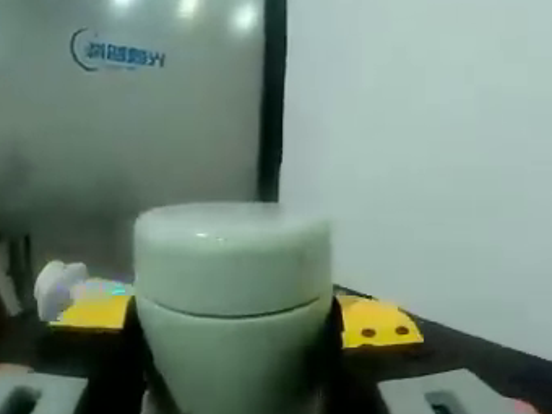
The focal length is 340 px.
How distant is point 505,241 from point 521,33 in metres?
0.335

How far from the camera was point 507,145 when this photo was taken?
1.511 feet

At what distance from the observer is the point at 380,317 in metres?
0.096

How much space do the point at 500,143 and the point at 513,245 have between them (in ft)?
0.548

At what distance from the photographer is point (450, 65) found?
1.722ft

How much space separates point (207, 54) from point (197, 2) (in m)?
0.149

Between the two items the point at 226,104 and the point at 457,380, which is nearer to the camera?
the point at 457,380

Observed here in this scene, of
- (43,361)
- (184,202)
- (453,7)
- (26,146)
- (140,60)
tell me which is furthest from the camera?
(184,202)

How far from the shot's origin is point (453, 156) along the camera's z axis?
1.794ft

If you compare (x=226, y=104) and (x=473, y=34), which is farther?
(x=226, y=104)

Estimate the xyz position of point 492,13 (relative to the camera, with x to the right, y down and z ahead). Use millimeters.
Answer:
(385, -300, 432)

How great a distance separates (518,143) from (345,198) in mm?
411

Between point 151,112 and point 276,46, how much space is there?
1.343ft

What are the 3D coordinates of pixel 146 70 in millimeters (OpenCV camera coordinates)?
(-312, -324, 740)

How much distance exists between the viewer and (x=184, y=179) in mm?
856

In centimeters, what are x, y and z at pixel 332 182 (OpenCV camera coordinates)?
(13.2, -5.5, 80.6)

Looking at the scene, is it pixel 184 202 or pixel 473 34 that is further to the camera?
pixel 184 202

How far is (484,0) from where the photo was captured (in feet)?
1.435

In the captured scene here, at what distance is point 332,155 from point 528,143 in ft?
1.512

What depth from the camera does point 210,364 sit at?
0.275 feet

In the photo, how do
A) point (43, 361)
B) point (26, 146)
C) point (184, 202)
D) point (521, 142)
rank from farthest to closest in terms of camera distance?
point (184, 202)
point (26, 146)
point (521, 142)
point (43, 361)

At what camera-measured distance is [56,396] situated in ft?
0.167

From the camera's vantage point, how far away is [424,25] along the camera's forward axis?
55.0cm
